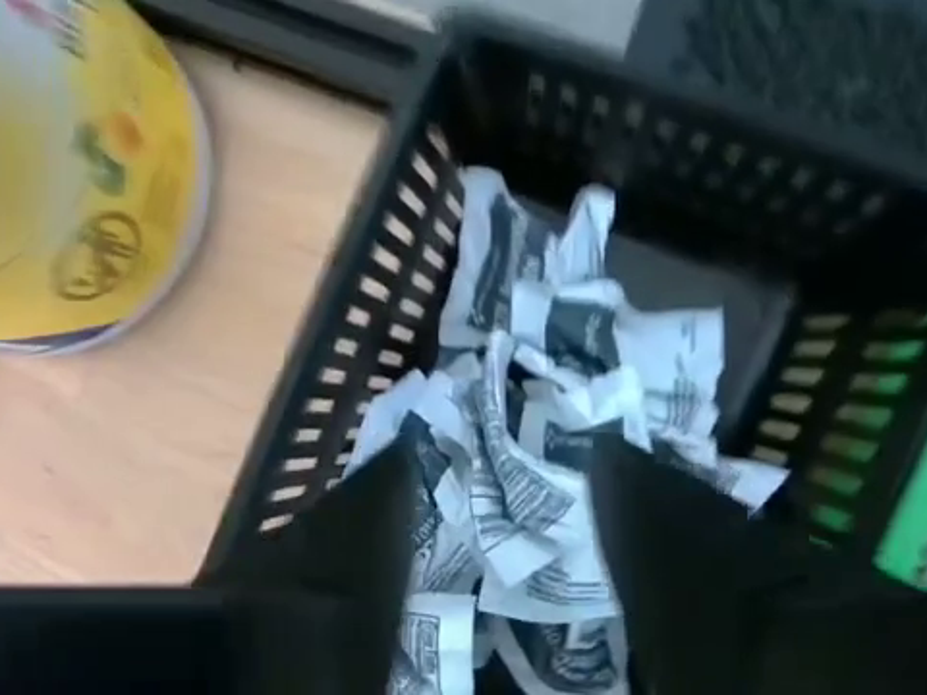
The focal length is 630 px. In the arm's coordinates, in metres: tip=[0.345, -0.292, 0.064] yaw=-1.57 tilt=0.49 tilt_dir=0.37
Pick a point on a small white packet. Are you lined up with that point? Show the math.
Small white packet: pixel (431, 667)
Going straight down, the gripper lands at: (514, 448)
Offset right in the picture ≈ -0.018 m
Offset up in the picture ≈ -0.047 m
Picture right, in the arm's axes = (cos(yaw), sin(yaw)) = (cos(-1.57), sin(-1.57)) = (0.001, -1.000)
Picture up, in the arm's axes = (-sin(yaw), cos(yaw)) = (1.000, 0.001)
Move = offset right × picture right + offset up × picture up = -0.018 × (0.001, -1.000) + (-0.047) × (1.000, 0.001) = (-0.047, 0.018) m
Target = tip + move = (0.345, -0.292) + (-0.047, 0.018) = (0.298, -0.274) m
Length of the move = √((-0.047)² + 0.018²) = 0.050 m
Lined up (within 0.02 m)? 0.050 ≥ 0.02, so no
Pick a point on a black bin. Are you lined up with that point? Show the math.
Black bin: pixel (792, 224)
Going straight down, the gripper lands at: (514, 448)
Offset right in the picture ≈ 0.059 m
Offset up in the picture ≈ 0.047 m
Picture right, in the arm's axes = (cos(yaw), sin(yaw)) = (cos(-1.57), sin(-1.57)) = (0.001, -1.000)
Picture up, in the arm's axes = (-sin(yaw), cos(yaw)) = (1.000, 0.001)
Move = offset right × picture right + offset up × picture up = 0.059 × (0.001, -1.000) + 0.047 × (1.000, 0.001) = (0.047, -0.059) m
Target = tip + move = (0.345, -0.292) + (0.047, -0.059) = (0.392, -0.351) m
Length of the move = √(0.047² + (-0.059)²) = 0.075 m
Lined up (within 0.02 m)? 0.075 ≥ 0.02, so no
